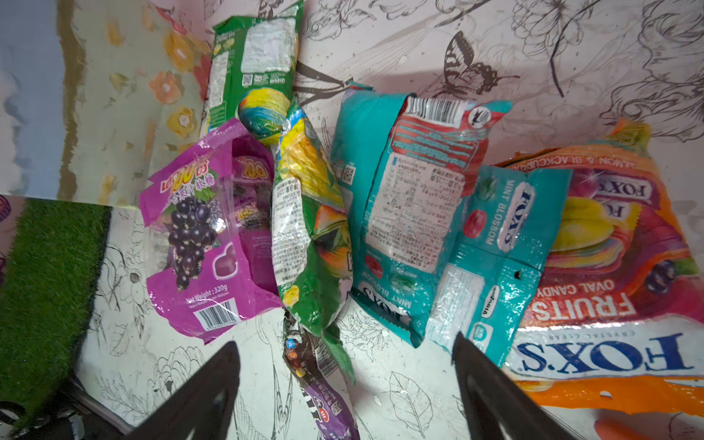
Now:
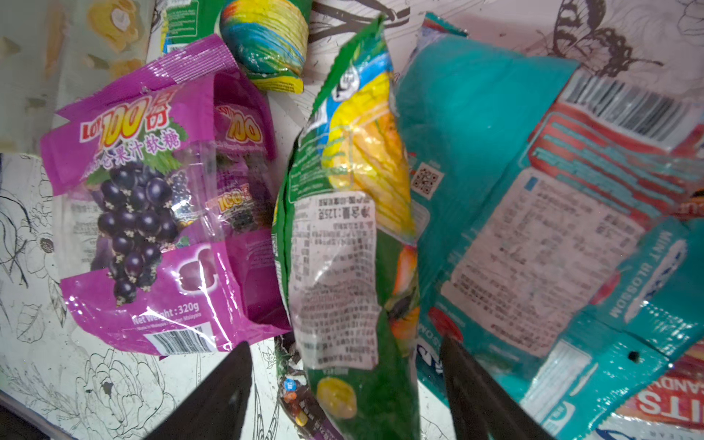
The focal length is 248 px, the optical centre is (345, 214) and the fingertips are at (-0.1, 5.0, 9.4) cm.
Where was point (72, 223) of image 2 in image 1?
[154, 244]
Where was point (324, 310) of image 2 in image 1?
[284, 248]
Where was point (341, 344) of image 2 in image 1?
[294, 268]
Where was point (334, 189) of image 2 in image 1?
[282, 179]
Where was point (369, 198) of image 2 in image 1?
[297, 179]
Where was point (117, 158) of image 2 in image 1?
[180, 196]
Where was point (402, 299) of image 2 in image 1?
[323, 235]
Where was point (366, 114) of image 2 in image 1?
[294, 139]
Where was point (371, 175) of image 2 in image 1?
[298, 169]
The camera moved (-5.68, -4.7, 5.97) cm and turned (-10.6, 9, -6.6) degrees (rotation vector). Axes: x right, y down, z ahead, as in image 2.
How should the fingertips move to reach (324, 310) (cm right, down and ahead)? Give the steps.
In image 1: (284, 248)
Lens distortion: small
Corrected for the turn = (284, 248) rotated by (10.6, -9, 6.6) degrees = (240, 193)
Shift in y = 193 - 310 = -117 px
Pixels from centre = 193 - 214 = -21 px
Depth = (focal length * move down - pixels from centre * move ahead) / shift = (248 * (-4.7) - (-21) * 5.97) / (-117) = (-1165.6 - (-125.37)) / (-117) = -1040.23 / (-117) = 8.9 cm
Right of the camera: about -0.7 cm
Down from the camera: about 3.2 cm
Offset = (right, down, depth) - fingertips = (-0.7, 3.2, 8.9) - (-0.1, 5.0, 9.4) = (-0.6, -1.8, -0.5) cm
Between the fingers? no
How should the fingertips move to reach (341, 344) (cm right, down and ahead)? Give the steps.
In image 1: (294, 268)
Lens distortion: small
Corrected for the turn = (294, 268) rotated by (10.6, -9, 6.6) degrees = (250, 214)
Shift in y = 214 - 344 = -130 px
Pixels from centre = 214 - 214 = 0 px
Depth = (focal length * move down - pixels from centre * move ahead) / shift = (248 * (-4.7) - 0 * 5.97) / (-130) = (-1165.6 - 0) / (-130) = -1165.6 / (-130) = 9.0 cm
Right of the camera: about -0.2 cm
Down from the camera: about 4.4 cm
Offset = (right, down, depth) - fingertips = (-0.2, 4.4, 9.0) - (-0.1, 5.0, 9.4) = (-0.1, -0.6, -0.4) cm
Between the fingers? yes
